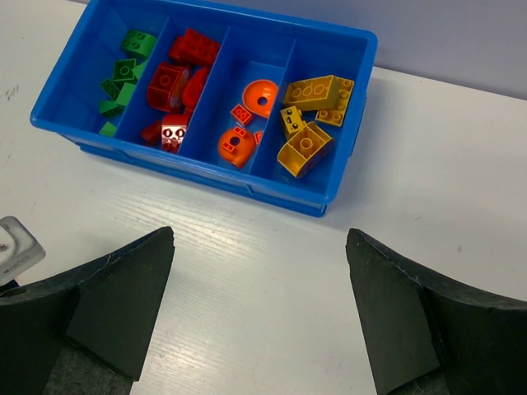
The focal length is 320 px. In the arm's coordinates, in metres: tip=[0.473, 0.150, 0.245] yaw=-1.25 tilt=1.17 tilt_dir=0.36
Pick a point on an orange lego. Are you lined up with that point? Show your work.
Orange lego: pixel (236, 144)
Going straight down, the gripper lands at: (288, 270)
Gap right in the picture ≈ -0.061 m
Gap up in the picture ≈ 0.153 m
Picture right, in the arm's axes = (cos(yaw), sin(yaw)) = (cos(-1.25), sin(-1.25)) = (0.315, -0.949)
Picture up, in the arm's axes = (-sin(yaw), cos(yaw)) = (0.949, 0.315)
Move = gap right × picture right + gap up × picture up = -0.061 × (0.315, -0.949) + 0.153 × (0.949, 0.315) = (0.126, 0.106) m
Goal = tip + move = (0.473, 0.150) + (0.126, 0.106) = (0.599, 0.256) m
Length of the move = √(0.126² + 0.106²) = 0.165 m
Lined up (within 0.02 m)? 0.165 ≥ 0.02, so no
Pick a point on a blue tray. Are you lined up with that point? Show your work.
Blue tray: pixel (284, 49)
Going straight down, the gripper lands at: (288, 270)
Gap right in the picture ≈ 0.002 m
Gap up in the picture ≈ 0.263 m
Picture right, in the arm's axes = (cos(yaw), sin(yaw)) = (cos(-1.25), sin(-1.25)) = (0.315, -0.949)
Picture up, in the arm's axes = (-sin(yaw), cos(yaw)) = (0.949, 0.315)
Move = gap right × picture right + gap up × picture up = 0.002 × (0.315, -0.949) + 0.263 × (0.949, 0.315) = (0.250, 0.081) m
Goal = tip + move = (0.473, 0.150) + (0.250, 0.081) = (0.723, 0.231) m
Length of the move = √(0.250² + 0.081²) = 0.263 m
Lined up (within 0.02 m)? 0.263 ≥ 0.02, so no
